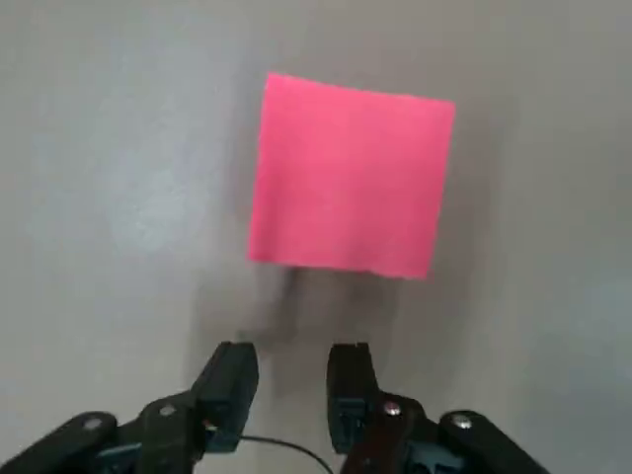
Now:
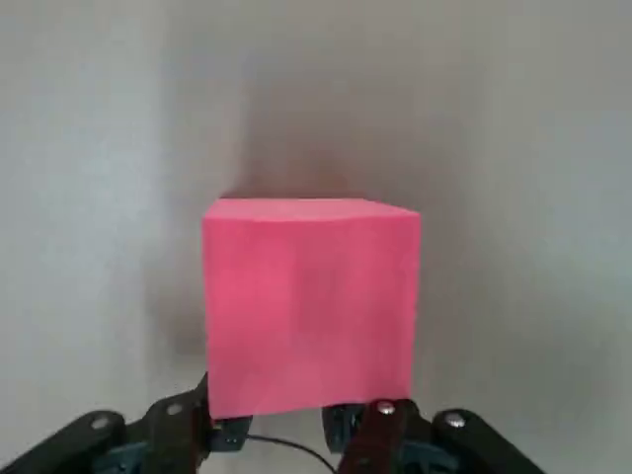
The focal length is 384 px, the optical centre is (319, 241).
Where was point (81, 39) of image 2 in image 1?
out of view
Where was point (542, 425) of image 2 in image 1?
out of view
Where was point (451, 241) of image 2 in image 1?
out of view
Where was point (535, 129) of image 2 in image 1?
out of view
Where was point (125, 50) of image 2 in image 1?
out of view
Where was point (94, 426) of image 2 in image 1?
on the gripper
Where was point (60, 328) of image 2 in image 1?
out of view
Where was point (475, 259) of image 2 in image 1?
out of view
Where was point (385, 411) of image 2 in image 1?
on the gripper
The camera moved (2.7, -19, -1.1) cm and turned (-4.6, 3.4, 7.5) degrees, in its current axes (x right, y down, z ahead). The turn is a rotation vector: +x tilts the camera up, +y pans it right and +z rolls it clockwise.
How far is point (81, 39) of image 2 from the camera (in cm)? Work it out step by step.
In image 1: out of view, so can't triangulate
Depth by eye ≈ 13.5 cm
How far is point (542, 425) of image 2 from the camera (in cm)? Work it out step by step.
In image 1: out of view, so can't triangulate
Depth by eye ≈ 21.1 cm
